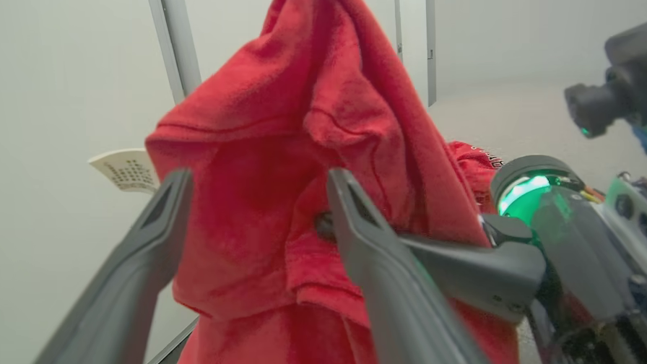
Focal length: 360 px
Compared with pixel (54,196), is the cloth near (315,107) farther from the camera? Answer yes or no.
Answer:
no
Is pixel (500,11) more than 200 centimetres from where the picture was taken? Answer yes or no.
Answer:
no
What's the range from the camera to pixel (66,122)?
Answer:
Somewhere near 48.1 centimetres.
